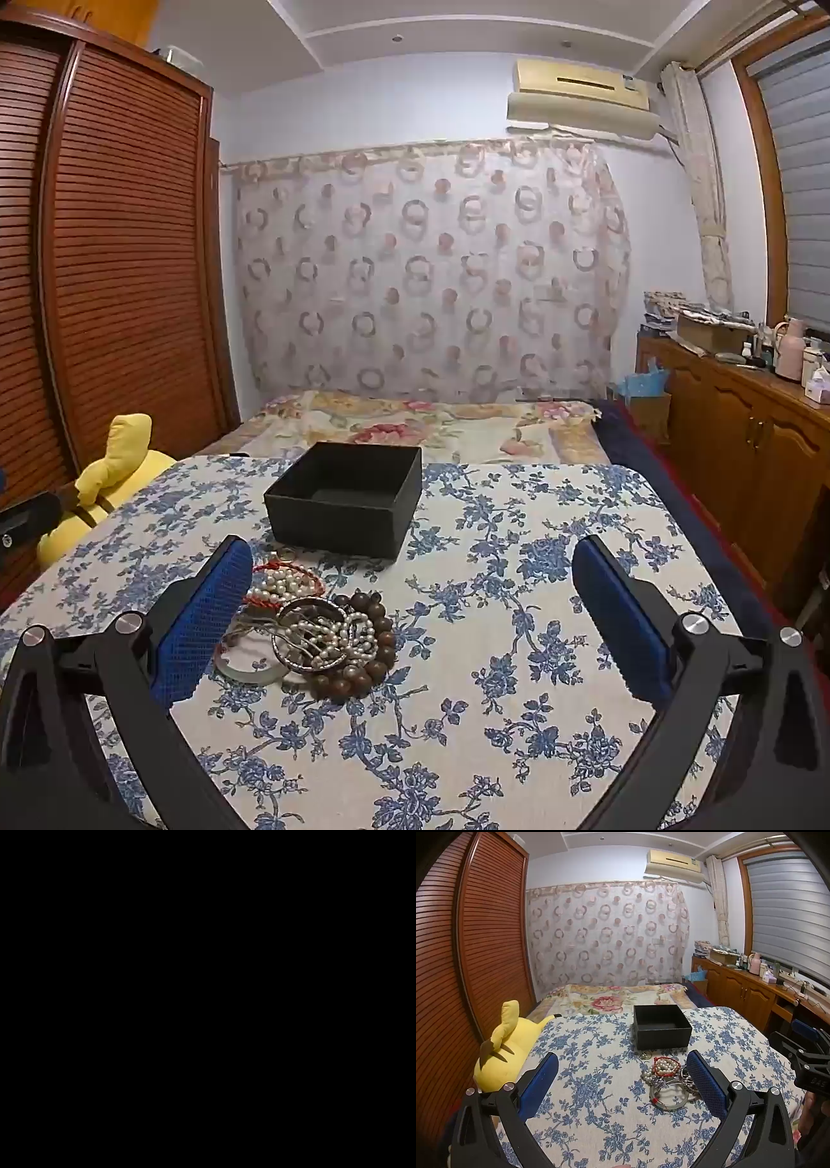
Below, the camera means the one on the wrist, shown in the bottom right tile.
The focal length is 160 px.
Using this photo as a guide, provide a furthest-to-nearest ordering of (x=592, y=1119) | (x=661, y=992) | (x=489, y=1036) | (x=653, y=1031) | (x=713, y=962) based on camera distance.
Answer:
(x=713, y=962) > (x=661, y=992) > (x=489, y=1036) > (x=653, y=1031) > (x=592, y=1119)

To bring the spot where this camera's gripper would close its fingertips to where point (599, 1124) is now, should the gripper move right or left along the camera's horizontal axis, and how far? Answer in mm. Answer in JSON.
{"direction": "left", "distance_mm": 36}

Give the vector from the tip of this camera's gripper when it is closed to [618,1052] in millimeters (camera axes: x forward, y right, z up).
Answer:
(227, -10, -69)

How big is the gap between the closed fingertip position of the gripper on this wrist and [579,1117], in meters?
0.179

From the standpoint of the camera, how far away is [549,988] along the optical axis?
2.198m

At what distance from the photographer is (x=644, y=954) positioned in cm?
215.7

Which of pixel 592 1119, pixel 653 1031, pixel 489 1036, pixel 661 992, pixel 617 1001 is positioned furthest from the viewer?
pixel 661 992

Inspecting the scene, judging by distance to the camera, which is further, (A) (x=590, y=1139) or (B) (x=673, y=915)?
(B) (x=673, y=915)

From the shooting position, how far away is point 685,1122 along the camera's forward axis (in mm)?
191

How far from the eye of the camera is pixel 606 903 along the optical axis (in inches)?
71.03

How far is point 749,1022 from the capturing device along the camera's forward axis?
3.951 feet

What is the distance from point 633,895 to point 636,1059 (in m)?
2.206

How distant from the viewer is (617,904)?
182.5 cm

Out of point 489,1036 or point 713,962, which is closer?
point 489,1036

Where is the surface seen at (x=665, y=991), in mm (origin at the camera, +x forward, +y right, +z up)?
(1484, 409, 160)

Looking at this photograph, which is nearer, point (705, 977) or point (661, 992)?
point (661, 992)

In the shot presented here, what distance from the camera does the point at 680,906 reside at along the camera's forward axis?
187.3cm

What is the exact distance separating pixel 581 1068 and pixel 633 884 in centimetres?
232.0

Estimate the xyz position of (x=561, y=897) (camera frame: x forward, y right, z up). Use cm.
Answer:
(167.2, -83.5, 150.1)

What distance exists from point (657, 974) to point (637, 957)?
387 mm

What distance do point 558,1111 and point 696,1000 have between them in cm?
131.7

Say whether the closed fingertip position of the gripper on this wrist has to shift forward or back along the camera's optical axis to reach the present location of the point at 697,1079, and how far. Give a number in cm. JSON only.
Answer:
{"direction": "back", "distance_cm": 4.1}

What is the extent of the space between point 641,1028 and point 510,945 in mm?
1068

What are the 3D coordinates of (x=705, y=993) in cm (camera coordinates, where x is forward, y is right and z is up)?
(195.3, 113.0, 19.9)

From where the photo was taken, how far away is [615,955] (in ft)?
6.968

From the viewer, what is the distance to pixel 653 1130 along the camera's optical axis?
0.187 m

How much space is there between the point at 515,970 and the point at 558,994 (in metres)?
0.470
